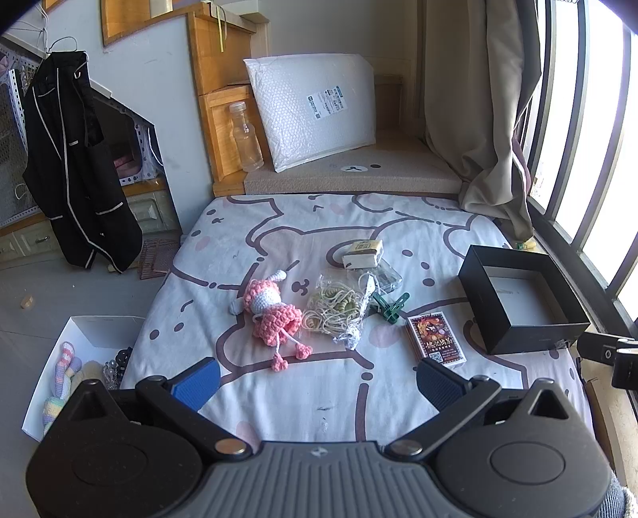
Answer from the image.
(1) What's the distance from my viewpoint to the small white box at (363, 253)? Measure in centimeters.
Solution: 46.0 cm
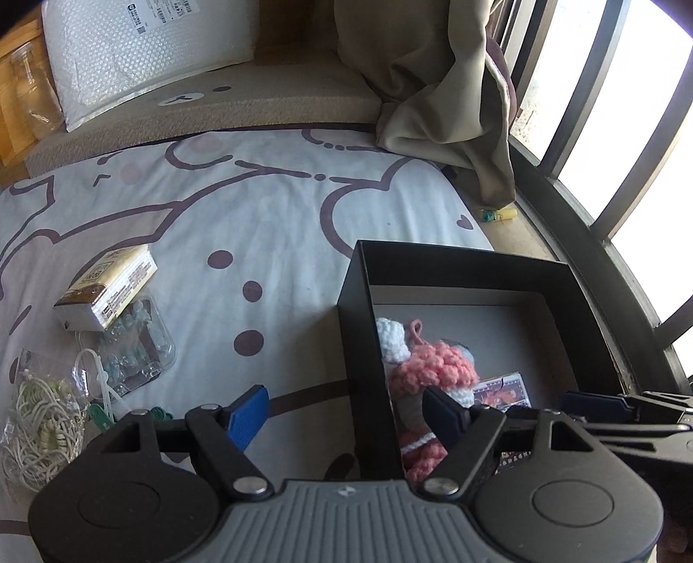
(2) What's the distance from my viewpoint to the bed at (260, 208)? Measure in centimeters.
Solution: 28.9 cm
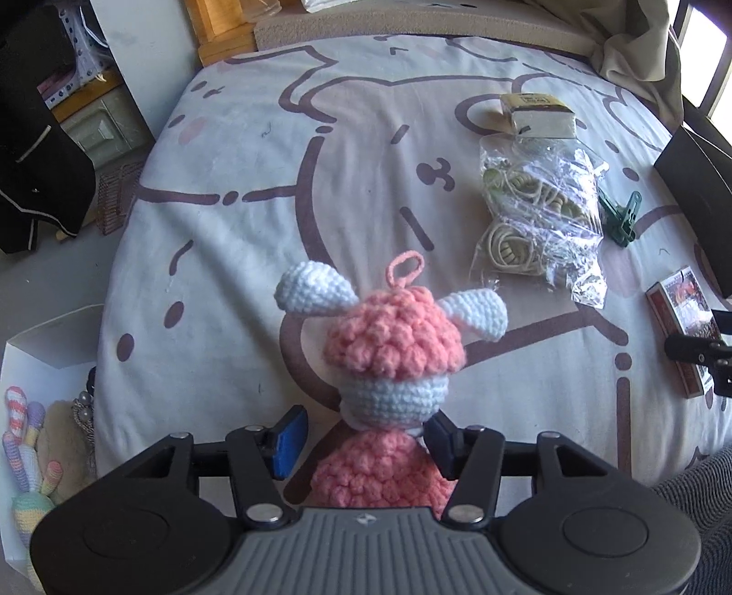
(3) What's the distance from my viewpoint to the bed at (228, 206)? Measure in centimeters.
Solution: 22.2 cm
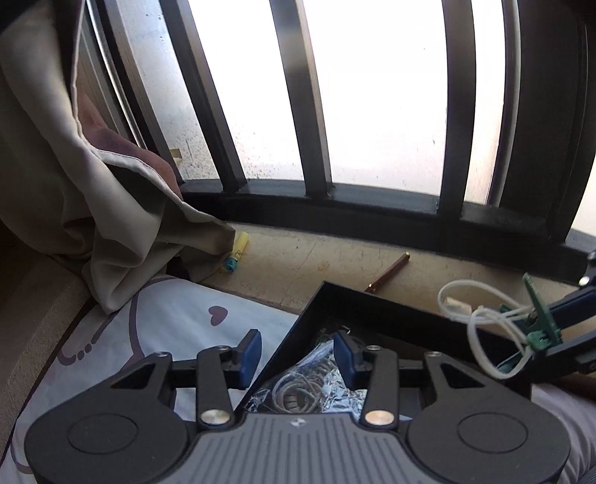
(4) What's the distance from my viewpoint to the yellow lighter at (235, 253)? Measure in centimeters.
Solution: 42.0 cm
